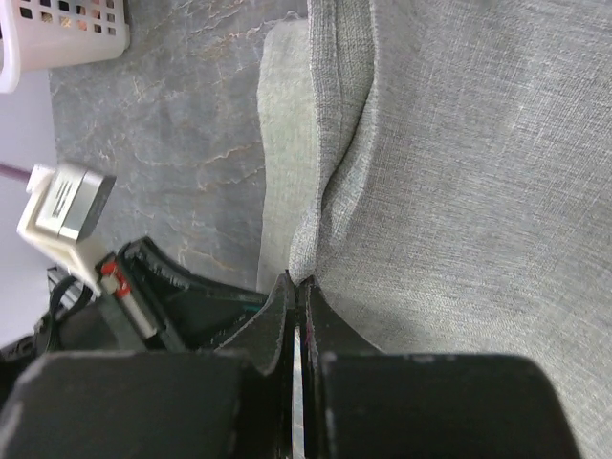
Between pixel [481, 207] and pixel [260, 133], the greater distance from the camera belongs to pixel [260, 133].
The distance from the camera to pixel [73, 349] is 21.2 centimetres.
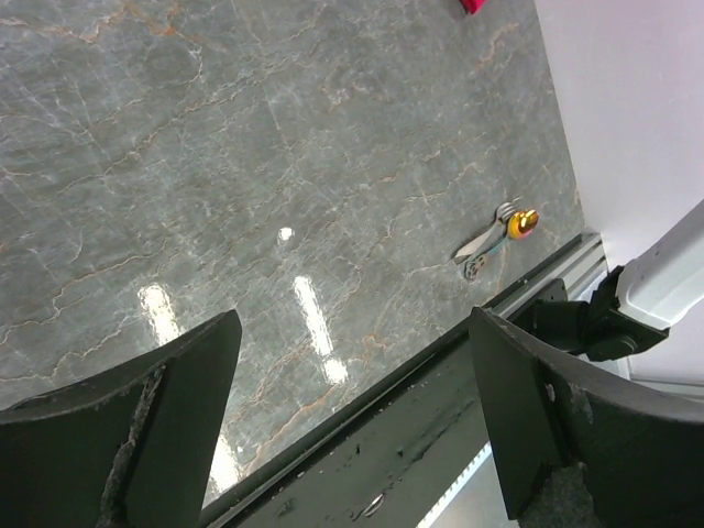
Between pixel [21, 384] and pixel [350, 292], the greater distance from the camera belongs to pixel [350, 292].
The distance from the camera to pixel [432, 376] is 42.4 centimetres.
